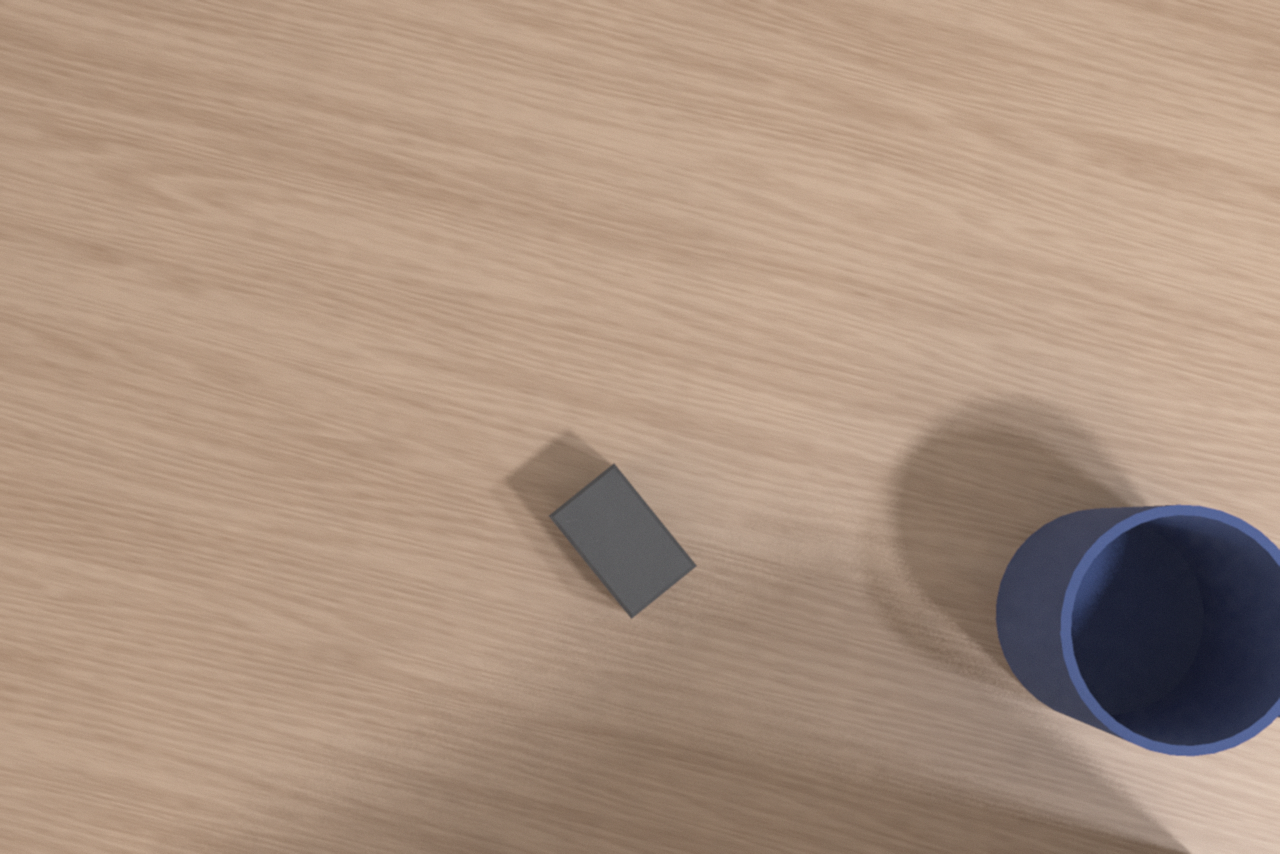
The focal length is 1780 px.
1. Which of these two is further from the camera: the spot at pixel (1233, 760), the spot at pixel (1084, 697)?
the spot at pixel (1233, 760)
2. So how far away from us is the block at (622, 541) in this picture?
57.0 centimeters
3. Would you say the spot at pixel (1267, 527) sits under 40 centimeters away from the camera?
no
